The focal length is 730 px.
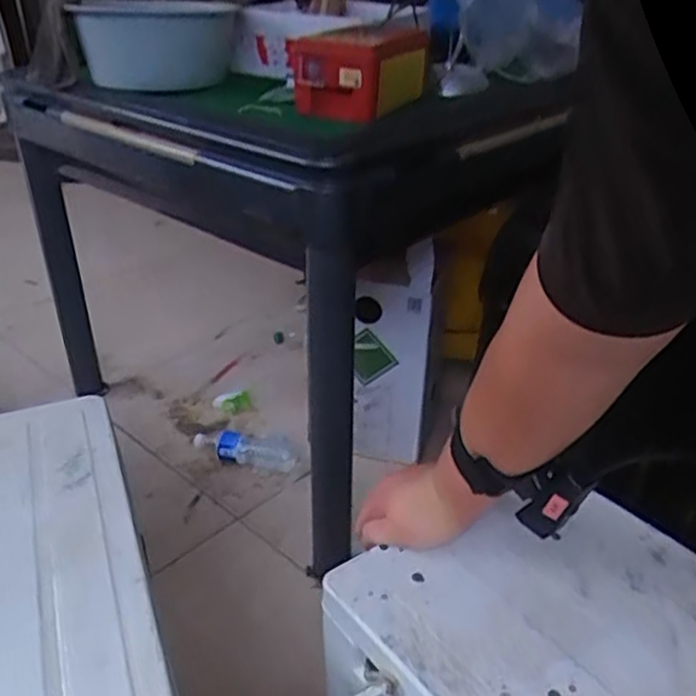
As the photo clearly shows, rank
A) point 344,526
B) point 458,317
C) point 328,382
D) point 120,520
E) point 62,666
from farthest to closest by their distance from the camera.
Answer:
point 458,317, point 344,526, point 328,382, point 120,520, point 62,666

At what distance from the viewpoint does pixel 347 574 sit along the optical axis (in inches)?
23.75

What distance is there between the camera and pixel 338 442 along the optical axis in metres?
1.197

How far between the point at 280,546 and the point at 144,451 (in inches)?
16.20

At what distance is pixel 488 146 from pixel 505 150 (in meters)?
0.064

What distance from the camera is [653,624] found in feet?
1.838

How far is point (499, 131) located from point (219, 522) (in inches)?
33.57

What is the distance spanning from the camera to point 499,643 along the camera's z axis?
54.8cm

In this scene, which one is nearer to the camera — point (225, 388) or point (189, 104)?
point (189, 104)

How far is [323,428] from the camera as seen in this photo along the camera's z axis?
1.160 m

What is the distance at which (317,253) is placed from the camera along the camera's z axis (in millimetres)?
977

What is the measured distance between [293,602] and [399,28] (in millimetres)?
940

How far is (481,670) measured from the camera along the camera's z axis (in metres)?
0.528

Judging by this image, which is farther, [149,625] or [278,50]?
[278,50]

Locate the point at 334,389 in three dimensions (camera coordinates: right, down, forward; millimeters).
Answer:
(-21, 64, 1128)

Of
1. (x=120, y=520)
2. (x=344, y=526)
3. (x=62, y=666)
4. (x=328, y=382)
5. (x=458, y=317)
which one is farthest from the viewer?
(x=458, y=317)

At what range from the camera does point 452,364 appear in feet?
5.307

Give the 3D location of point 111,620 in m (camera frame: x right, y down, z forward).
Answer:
(-0.180, 0.208, 0.559)

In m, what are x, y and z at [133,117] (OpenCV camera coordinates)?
(-0.323, -0.347, 1.102)

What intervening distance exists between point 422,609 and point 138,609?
22.1cm

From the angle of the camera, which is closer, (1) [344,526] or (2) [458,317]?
(1) [344,526]

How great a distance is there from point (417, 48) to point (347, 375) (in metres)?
0.498

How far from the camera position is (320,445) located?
1.186 metres
